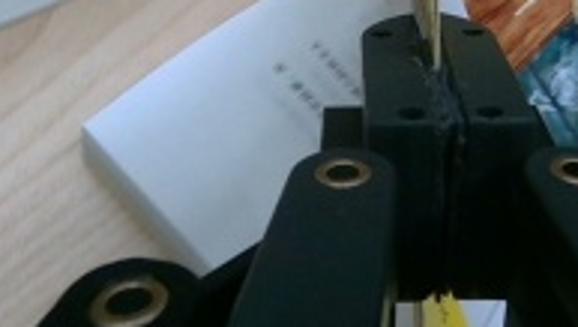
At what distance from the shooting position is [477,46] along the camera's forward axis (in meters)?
0.111

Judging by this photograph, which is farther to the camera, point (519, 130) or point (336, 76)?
point (336, 76)

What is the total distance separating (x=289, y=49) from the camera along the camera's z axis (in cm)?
19.4

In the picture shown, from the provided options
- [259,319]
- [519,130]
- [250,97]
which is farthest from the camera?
[250,97]

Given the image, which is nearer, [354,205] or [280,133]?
[354,205]

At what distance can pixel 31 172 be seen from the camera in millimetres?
167

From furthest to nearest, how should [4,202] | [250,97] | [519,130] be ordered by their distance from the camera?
[250,97]
[4,202]
[519,130]

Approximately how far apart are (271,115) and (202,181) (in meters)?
0.027

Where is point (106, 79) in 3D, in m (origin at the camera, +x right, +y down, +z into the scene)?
(-0.048, -0.023, 0.181)

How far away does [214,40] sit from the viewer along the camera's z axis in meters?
0.191

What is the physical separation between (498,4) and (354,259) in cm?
14.0

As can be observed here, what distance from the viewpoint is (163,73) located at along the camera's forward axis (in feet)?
0.603

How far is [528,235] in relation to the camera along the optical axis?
76 millimetres

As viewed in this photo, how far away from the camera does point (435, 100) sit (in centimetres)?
9.2

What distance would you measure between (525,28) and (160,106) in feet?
0.345

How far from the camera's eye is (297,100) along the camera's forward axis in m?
0.186

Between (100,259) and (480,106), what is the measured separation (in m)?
0.105

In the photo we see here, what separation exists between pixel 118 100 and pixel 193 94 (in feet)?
0.063

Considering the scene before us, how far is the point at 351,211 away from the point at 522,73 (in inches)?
4.83

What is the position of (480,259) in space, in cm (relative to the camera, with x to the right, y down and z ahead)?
(2.6, 1.3, 8.7)

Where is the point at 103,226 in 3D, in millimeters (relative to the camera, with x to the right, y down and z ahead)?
(-43, 14, 164)

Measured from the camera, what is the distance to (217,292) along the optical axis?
0.071 metres

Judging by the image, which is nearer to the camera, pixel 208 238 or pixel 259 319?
pixel 259 319
